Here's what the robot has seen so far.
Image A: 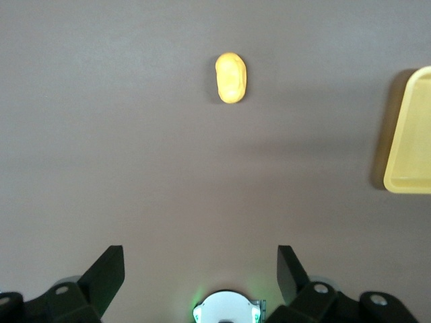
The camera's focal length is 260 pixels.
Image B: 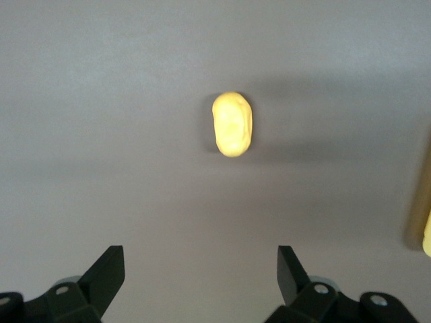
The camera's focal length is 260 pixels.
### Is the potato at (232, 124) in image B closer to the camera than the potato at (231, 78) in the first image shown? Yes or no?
Yes

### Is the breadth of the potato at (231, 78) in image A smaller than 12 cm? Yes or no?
Yes

